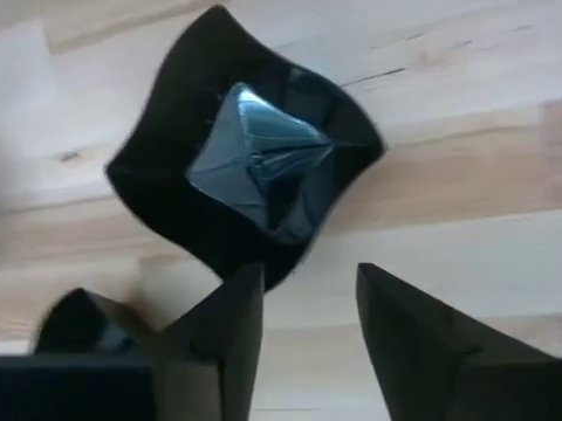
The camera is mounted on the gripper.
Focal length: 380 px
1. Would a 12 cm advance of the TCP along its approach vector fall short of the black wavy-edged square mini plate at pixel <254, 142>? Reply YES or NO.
NO
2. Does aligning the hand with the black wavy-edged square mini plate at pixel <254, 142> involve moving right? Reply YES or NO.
NO
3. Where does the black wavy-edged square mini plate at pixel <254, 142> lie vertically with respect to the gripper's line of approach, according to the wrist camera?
up: 2.5 cm
